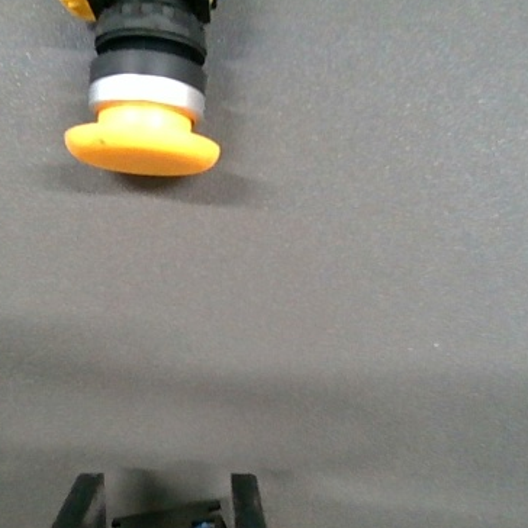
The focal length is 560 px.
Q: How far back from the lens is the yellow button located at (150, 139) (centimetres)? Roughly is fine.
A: Around 13 cm
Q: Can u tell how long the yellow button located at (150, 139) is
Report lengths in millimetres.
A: Around 37 mm
